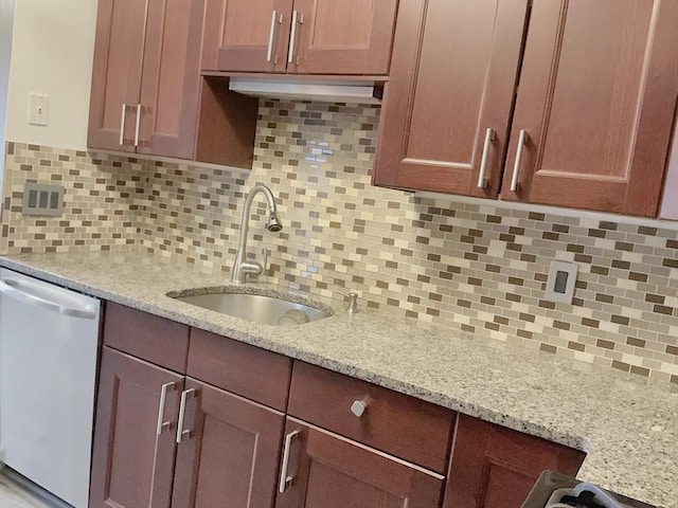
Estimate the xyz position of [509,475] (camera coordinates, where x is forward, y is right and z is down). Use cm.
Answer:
(126, 35, 46)

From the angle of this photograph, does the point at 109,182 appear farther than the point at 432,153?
Yes

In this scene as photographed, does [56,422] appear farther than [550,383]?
Yes

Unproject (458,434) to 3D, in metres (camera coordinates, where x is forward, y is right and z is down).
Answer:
(1.30, 0.26, 0.39)

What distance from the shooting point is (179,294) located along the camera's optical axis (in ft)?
6.68

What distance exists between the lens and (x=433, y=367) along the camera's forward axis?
146 centimetres

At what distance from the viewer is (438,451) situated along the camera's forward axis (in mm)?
1334

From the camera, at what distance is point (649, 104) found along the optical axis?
1.31m

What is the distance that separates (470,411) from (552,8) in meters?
0.93

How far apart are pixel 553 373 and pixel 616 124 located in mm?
627

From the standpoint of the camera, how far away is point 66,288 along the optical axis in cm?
201

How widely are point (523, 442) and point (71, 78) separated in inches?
80.8

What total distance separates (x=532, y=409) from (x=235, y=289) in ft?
4.03

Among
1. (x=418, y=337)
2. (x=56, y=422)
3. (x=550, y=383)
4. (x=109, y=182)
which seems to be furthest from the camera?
(x=109, y=182)

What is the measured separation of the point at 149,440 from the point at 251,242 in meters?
0.83

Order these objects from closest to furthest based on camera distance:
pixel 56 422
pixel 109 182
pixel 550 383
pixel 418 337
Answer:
pixel 550 383 < pixel 418 337 < pixel 56 422 < pixel 109 182

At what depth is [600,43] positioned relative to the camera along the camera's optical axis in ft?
4.47

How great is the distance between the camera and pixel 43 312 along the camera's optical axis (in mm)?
2062

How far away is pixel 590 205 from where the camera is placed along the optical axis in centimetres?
138

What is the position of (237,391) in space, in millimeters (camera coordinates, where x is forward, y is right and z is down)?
(1642, -273, 370)

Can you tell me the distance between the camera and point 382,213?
6.64 feet

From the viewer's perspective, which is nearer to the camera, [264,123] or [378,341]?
[378,341]

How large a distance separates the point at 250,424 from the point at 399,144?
85 centimetres
